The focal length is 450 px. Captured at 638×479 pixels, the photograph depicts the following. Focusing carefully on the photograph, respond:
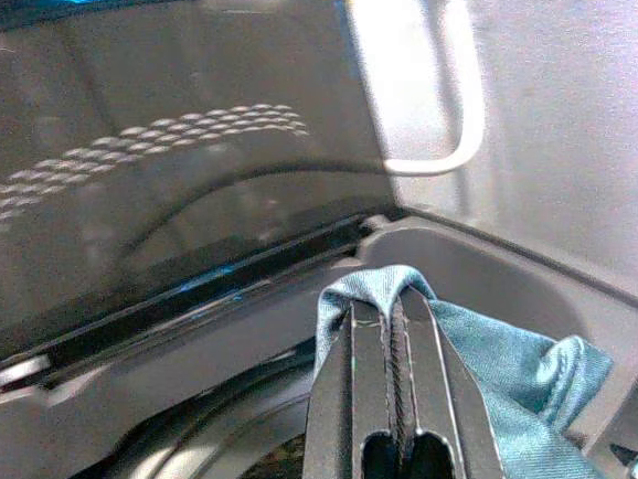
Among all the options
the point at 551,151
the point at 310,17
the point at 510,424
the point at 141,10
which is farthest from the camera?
the point at 551,151

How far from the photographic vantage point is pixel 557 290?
30.6cm

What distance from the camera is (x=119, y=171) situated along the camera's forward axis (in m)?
0.353

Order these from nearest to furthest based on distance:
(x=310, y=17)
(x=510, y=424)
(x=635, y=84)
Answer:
(x=510, y=424) < (x=310, y=17) < (x=635, y=84)

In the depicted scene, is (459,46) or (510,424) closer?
(510,424)

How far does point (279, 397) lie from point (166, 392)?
0.452 feet

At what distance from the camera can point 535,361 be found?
121mm

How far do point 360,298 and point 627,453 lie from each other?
174 millimetres

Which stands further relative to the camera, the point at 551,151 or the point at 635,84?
the point at 551,151

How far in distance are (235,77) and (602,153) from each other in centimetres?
51.9

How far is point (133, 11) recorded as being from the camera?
12.89 inches

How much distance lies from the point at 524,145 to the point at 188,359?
599 mm

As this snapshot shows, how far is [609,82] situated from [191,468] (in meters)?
0.671

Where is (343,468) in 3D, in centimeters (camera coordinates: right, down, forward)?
(0.3, 3.2, 6.3)

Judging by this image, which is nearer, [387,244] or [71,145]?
[71,145]

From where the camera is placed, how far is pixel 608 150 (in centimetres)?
60.4

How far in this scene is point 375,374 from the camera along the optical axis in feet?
0.252

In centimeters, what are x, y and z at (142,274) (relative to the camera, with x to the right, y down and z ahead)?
(-14.9, 2.9, 38.1)

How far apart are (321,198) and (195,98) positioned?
0.145 metres

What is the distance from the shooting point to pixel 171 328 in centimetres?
38.6

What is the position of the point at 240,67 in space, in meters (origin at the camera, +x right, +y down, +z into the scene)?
(-0.066, -0.142, 0.372)

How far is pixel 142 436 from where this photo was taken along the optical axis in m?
0.424

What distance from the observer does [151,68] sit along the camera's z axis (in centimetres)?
34.3
